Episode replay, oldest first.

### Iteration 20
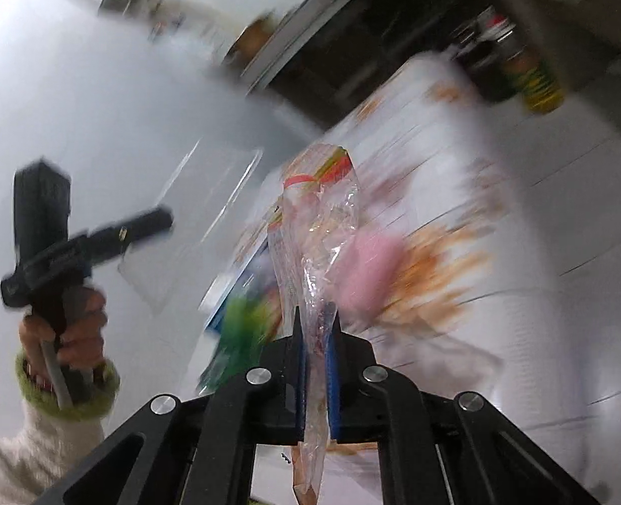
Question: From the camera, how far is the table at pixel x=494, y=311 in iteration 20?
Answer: The table at pixel x=494, y=311 in iteration 20 sits about 17.5 centimetres away.

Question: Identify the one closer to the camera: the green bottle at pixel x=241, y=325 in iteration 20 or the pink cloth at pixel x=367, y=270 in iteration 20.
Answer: It looks like the pink cloth is nearer.


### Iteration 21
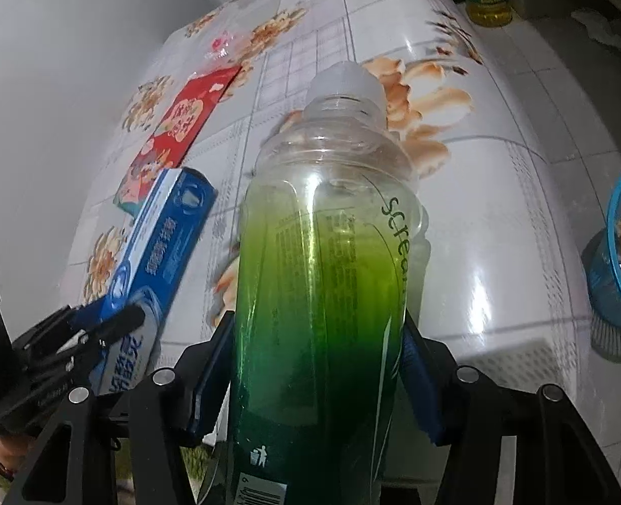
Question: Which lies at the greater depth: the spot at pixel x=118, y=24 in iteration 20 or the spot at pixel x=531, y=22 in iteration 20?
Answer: I'd go with the spot at pixel x=118, y=24 in iteration 20.

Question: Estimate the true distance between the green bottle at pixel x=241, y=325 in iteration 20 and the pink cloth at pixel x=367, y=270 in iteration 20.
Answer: Estimated: 16.2 centimetres.

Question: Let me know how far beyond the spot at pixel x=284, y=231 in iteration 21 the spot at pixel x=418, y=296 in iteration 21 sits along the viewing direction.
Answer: It's 3.5 centimetres deeper.

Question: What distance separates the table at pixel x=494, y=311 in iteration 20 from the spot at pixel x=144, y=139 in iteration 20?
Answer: About 88.2 centimetres apart.

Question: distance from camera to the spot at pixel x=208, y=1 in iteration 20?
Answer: It's roughly 119.6 centimetres from the lens.

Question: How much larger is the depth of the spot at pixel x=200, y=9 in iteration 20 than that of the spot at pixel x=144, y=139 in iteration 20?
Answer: By about 46.3 centimetres.

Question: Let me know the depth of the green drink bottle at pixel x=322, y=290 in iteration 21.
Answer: Close to 8.5 centimetres.

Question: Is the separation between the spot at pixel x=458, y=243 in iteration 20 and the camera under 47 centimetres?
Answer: Yes

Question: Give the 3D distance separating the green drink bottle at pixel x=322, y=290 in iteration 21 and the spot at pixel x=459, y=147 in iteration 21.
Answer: Best guess: 10.9 centimetres.

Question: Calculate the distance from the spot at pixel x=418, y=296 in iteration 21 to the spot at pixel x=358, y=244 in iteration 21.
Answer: The distance is about 5.4 centimetres.

